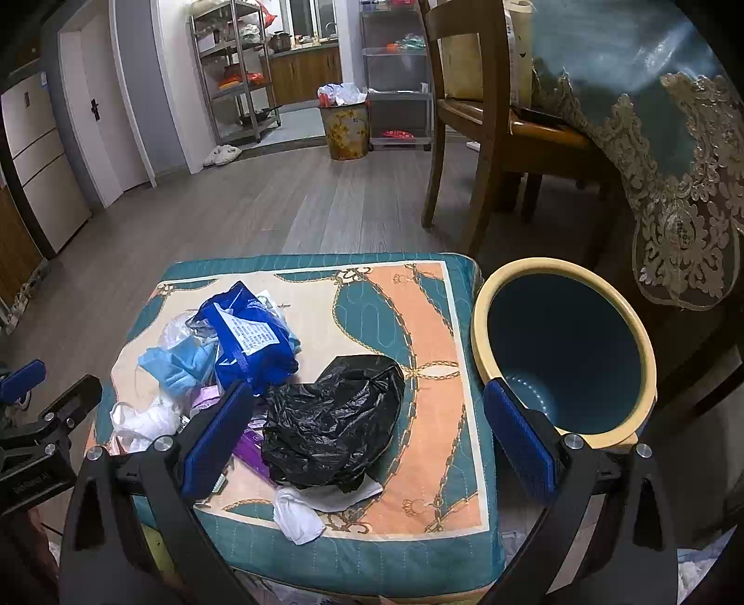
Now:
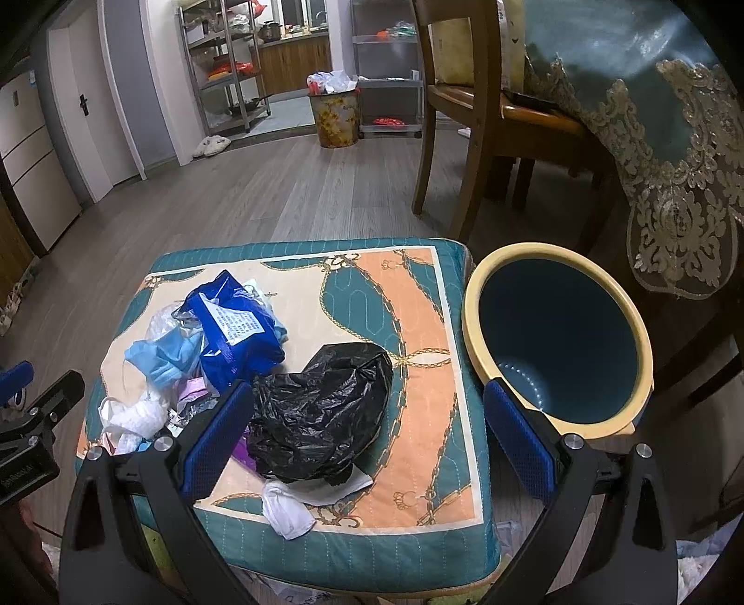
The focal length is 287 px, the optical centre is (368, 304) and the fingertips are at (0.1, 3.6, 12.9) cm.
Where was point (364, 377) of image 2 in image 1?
[377, 388]
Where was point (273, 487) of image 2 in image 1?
[284, 494]
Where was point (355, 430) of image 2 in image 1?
[368, 439]
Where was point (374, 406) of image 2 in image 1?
[386, 416]
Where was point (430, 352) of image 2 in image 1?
[439, 365]
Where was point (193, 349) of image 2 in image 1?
[207, 358]
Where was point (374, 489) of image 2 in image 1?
[383, 496]
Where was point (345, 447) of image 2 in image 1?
[359, 455]
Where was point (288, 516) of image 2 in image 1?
[298, 522]
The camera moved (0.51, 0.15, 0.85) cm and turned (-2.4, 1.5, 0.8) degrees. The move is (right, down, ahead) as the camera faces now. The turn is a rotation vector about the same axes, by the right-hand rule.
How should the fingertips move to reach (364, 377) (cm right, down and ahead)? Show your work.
Same point in image 1: (377, 388)
Lens distortion: small
Without the rotation = (377, 388) rotated by (2.4, -1.5, -0.8) degrees = (370, 375)
Disparity in x = 370 - 364 = 6 px, too small to triangulate
Estimated depth: about 21.4 cm
Right of the camera: about -0.3 cm
Down from the camera: about 5.6 cm
From the fingertips = (right, down, depth) - fingertips = (-0.3, 5.6, 21.4) - (0.1, 3.6, 12.9) = (-0.4, 2.0, 8.5) cm
Between the fingers? no
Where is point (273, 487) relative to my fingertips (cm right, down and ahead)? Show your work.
Same point in image 1: (284, 494)
Lens distortion: too large to triangulate
Estimated depth: about 19.2 cm
Right of the camera: about -7.9 cm
Down from the camera: about 15.1 cm
From the fingertips = (right, down, depth) - fingertips = (-7.9, 15.1, 19.2) - (0.1, 3.6, 12.9) = (-8.0, 11.5, 6.3) cm
Between the fingers? no
